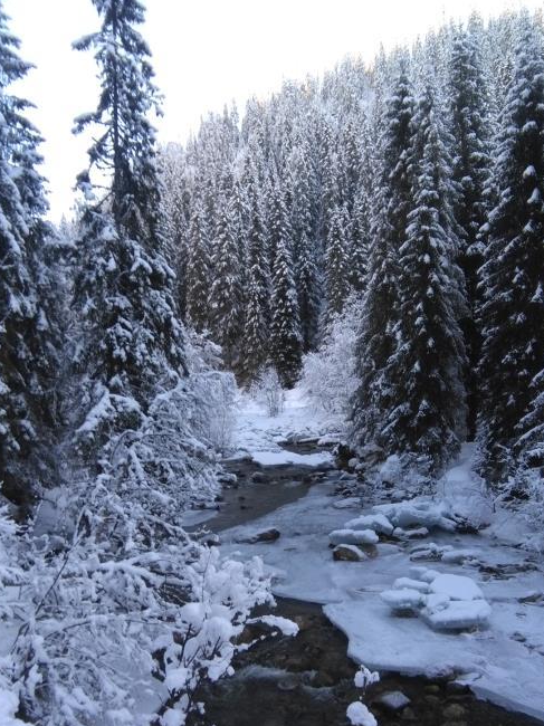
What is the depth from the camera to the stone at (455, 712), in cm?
737.5
